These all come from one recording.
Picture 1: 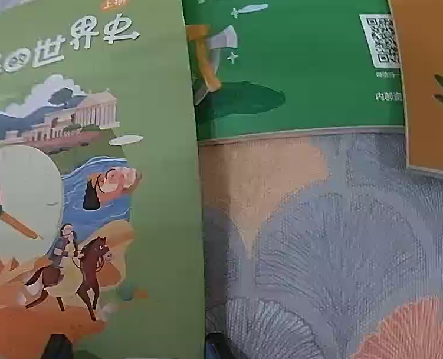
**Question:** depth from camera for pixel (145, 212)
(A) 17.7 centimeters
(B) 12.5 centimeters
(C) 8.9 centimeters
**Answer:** B

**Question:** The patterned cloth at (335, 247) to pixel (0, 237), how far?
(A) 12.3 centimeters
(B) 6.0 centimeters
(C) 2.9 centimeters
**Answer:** A

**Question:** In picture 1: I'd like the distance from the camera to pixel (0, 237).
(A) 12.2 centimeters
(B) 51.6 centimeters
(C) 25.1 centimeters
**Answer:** A

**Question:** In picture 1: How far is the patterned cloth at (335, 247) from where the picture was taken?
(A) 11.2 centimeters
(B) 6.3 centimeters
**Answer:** A

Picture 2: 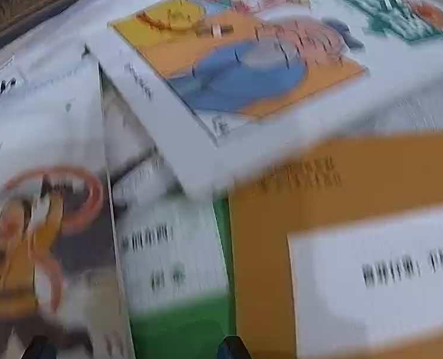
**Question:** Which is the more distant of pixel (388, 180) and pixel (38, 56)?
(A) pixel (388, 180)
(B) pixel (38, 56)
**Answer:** B

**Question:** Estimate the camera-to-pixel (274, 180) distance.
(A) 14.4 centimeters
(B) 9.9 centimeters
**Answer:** A

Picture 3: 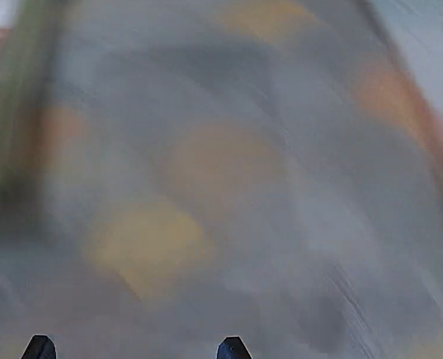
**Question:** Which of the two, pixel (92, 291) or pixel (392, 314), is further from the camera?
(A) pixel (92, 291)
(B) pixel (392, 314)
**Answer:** A

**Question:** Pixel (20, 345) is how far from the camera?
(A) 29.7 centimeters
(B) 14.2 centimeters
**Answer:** B

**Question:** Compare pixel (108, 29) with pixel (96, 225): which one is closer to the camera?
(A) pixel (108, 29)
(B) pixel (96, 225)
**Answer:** B

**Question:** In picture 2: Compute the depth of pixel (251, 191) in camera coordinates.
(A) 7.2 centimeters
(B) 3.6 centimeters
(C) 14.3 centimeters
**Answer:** C

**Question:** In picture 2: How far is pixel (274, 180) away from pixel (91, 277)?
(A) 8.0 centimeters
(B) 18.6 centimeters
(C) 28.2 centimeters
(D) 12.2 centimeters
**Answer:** A

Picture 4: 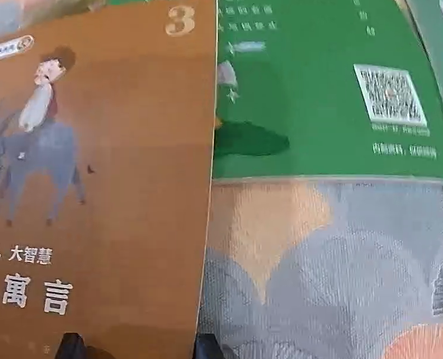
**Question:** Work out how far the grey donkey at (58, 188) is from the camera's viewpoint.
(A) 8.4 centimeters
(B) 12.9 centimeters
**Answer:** B

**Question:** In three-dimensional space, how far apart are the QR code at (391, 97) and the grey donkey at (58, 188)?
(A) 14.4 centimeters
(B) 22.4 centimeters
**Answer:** A

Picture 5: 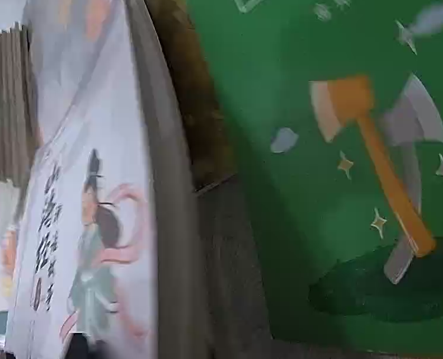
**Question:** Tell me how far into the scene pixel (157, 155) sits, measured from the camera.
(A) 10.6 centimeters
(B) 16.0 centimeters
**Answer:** A

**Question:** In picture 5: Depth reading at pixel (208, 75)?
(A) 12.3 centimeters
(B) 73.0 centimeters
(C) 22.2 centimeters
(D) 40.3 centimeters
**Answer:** A

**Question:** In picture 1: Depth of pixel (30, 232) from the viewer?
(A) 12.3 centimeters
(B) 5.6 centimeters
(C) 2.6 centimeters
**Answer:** A

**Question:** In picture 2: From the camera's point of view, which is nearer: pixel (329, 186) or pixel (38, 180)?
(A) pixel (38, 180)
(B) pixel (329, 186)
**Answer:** B

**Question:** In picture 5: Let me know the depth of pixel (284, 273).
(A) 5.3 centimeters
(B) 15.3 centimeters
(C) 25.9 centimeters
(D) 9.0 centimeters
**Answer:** D

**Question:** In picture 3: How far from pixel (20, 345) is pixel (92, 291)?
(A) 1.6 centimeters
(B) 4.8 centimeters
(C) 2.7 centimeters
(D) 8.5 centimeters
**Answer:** B

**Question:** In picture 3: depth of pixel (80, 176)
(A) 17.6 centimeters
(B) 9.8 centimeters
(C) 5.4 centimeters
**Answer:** A

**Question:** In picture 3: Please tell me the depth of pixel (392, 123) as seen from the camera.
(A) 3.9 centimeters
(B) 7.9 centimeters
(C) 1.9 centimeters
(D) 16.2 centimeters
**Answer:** D

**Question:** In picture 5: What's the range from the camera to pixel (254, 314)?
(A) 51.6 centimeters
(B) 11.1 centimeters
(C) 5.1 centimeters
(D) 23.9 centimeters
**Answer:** B

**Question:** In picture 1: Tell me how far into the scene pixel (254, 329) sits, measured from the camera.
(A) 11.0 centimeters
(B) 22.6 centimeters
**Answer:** A

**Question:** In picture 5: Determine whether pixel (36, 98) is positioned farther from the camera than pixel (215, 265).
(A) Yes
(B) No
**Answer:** A

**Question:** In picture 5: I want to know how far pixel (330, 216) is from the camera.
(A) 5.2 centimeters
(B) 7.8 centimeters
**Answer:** B

